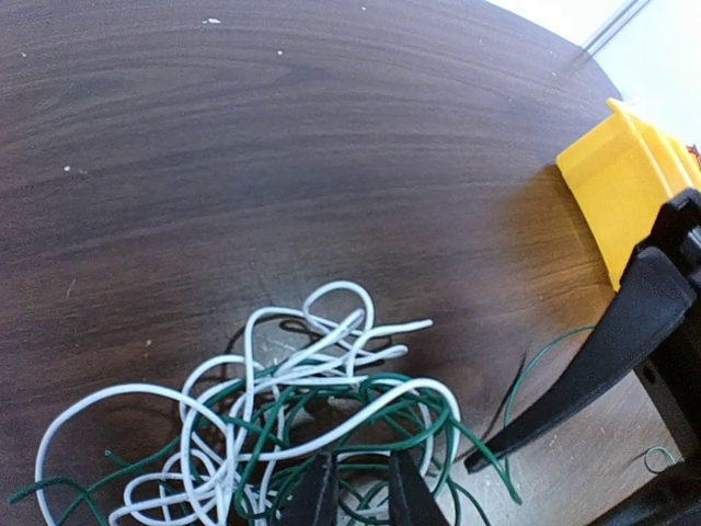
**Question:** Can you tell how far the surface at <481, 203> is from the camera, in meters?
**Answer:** roughly 0.215 m

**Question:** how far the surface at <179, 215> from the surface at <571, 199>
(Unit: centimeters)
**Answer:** roughly 28.3 cm

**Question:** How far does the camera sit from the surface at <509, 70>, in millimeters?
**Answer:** roughly 325 mm

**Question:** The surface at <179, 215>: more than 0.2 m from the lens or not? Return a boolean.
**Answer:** false

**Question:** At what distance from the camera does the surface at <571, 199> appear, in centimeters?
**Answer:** roughly 26.7 cm

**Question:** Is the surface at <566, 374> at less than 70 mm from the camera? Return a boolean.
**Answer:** false

